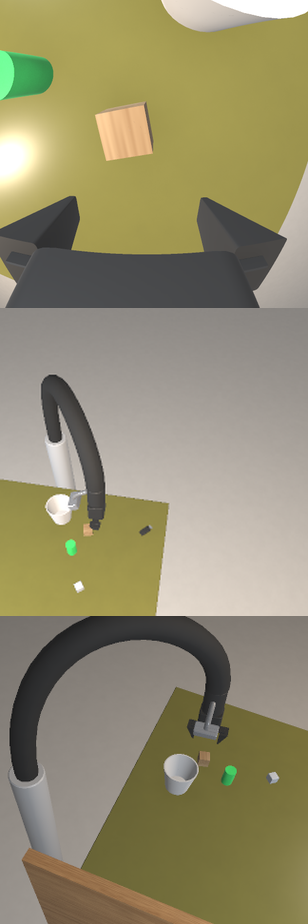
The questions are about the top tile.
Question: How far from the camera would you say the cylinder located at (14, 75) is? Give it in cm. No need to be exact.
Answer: Roughly 9cm.

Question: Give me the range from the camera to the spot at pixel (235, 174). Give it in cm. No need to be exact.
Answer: Roughly 16cm.

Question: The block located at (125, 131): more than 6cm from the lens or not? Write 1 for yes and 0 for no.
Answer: 1

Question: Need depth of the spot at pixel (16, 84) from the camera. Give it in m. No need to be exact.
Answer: Roughly 0.09m.

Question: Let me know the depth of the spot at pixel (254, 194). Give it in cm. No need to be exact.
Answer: Roughly 16cm.

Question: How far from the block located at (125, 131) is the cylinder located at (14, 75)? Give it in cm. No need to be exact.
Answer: Roughly 7cm.

